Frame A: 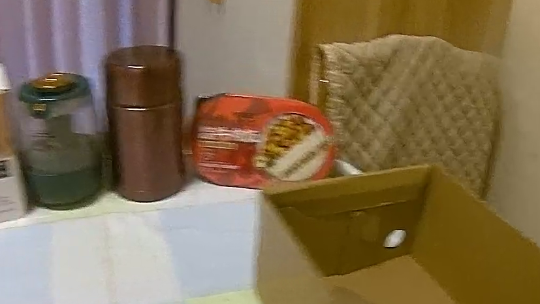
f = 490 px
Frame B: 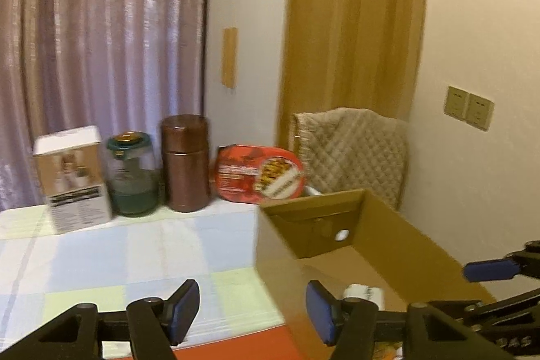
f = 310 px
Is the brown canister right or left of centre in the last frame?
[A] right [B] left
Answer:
B
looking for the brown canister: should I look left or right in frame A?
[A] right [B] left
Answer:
B
